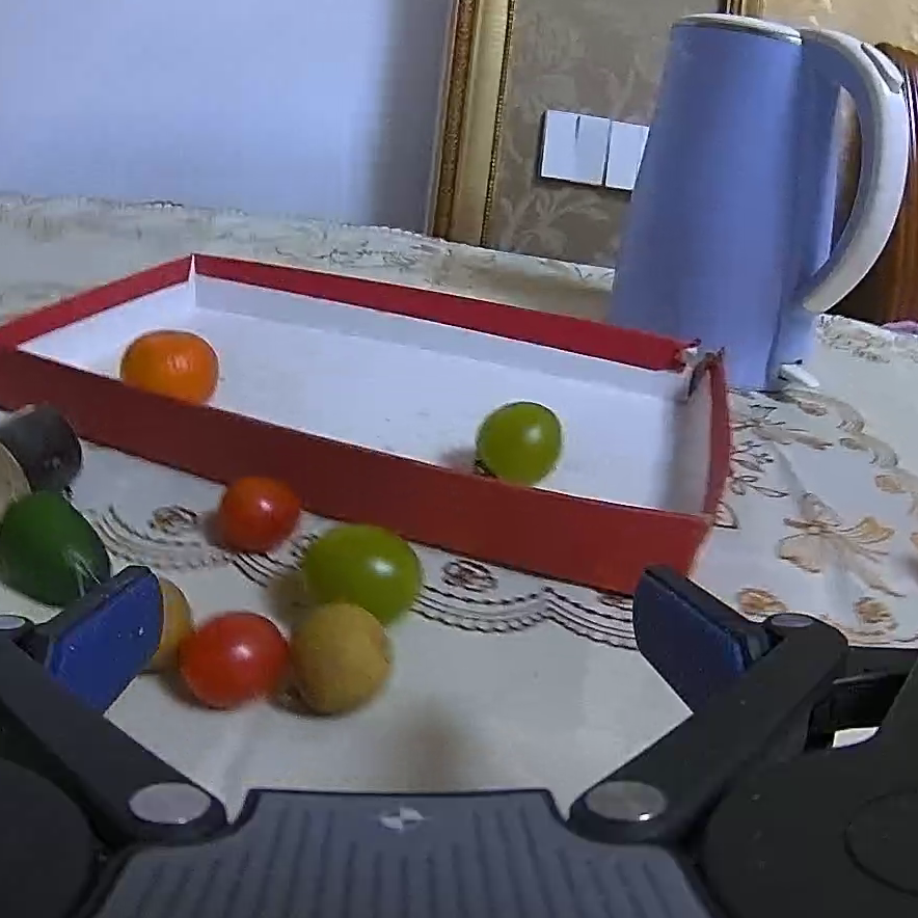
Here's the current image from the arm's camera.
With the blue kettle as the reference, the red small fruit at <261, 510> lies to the left in the picture.
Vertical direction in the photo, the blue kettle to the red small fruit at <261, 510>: down.
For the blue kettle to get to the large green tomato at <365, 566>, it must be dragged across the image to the left.
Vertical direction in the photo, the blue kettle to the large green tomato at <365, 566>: down.
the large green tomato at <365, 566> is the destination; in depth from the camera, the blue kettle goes closer
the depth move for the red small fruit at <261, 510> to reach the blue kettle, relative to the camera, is farther
